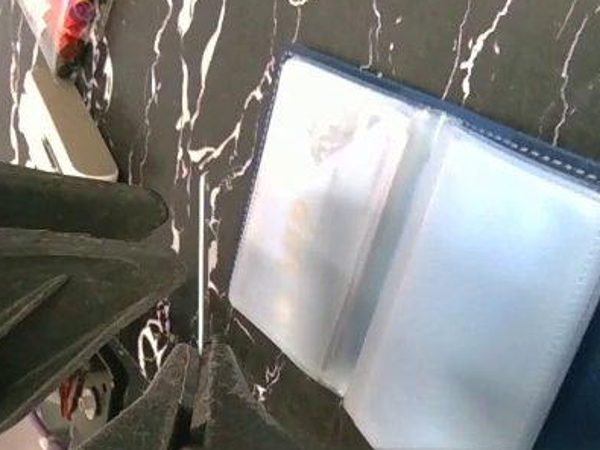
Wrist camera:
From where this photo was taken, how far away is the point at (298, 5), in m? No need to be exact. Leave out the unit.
0.24

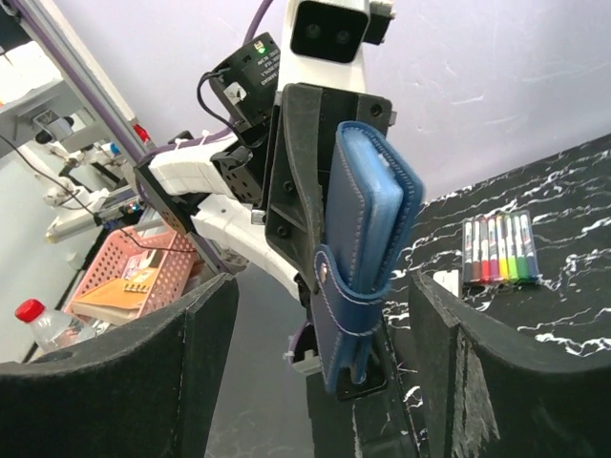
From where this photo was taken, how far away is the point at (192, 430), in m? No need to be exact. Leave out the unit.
0.11

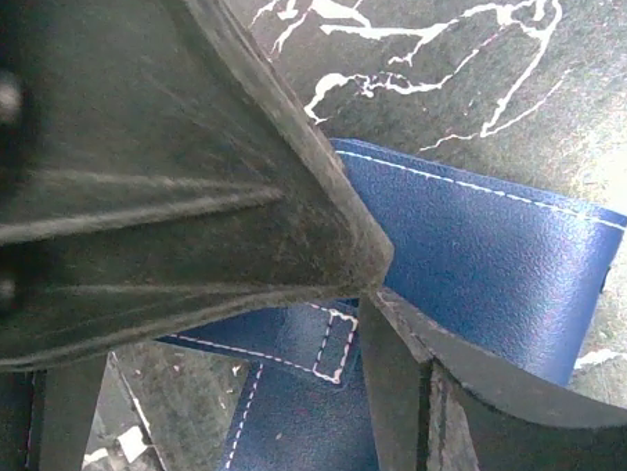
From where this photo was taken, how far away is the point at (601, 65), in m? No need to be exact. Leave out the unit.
0.15

